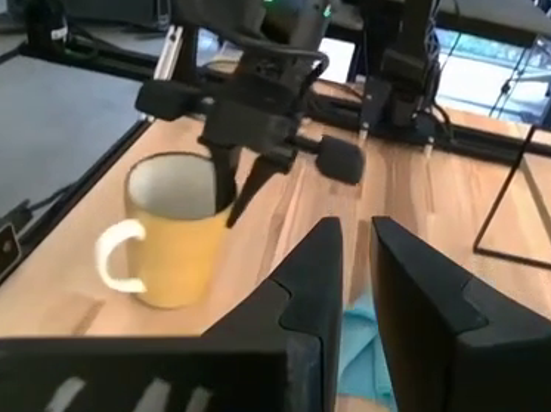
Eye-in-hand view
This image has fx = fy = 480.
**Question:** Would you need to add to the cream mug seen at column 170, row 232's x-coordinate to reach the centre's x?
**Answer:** yes

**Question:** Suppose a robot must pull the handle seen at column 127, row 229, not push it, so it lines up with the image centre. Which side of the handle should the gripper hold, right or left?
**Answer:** right

